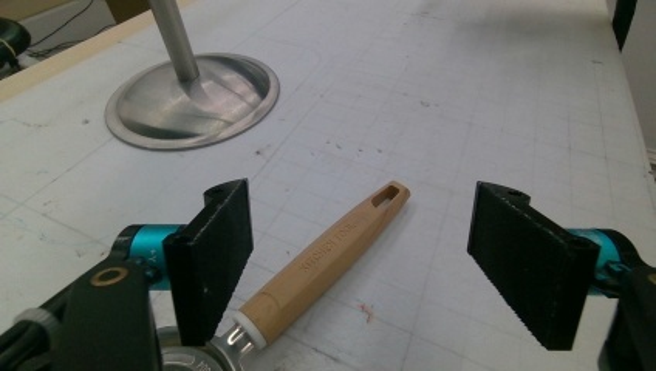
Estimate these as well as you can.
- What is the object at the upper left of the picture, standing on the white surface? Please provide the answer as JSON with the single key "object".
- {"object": "round metal base with a pole"}
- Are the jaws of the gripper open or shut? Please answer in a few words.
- The jaws are open.
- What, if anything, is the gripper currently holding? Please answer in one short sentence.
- The gripper is not holding anything.
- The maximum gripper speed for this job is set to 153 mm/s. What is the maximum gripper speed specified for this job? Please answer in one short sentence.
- The maximum gripper speed is 153 mm/s.
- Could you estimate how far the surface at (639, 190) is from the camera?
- 220 mm
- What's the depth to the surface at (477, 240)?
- 99 mm
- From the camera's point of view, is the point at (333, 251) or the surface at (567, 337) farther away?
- the point at (333, 251)
